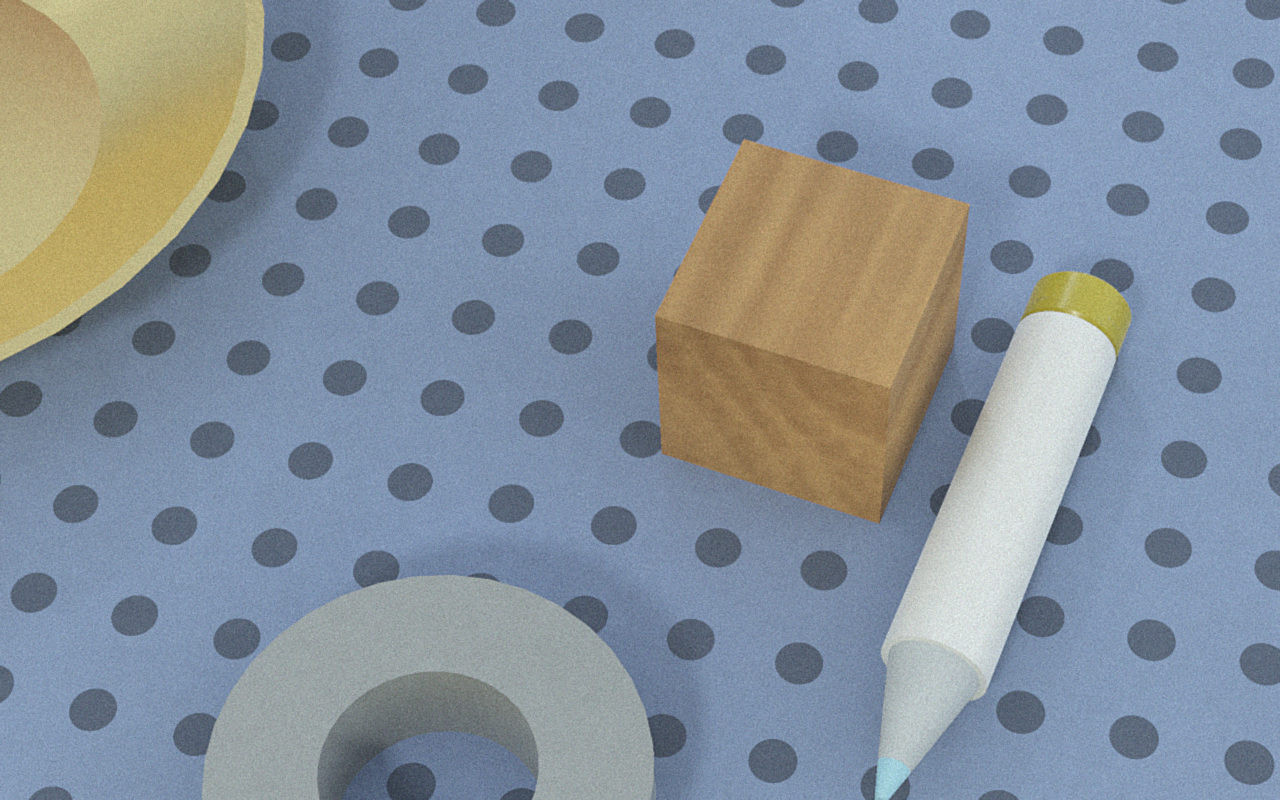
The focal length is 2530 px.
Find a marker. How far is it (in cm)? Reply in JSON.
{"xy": [996, 515], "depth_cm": 38.7}
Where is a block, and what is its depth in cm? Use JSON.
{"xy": [809, 328], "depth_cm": 38.3}
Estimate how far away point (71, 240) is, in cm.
43.7
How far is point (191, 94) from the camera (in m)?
0.444
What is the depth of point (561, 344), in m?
0.430
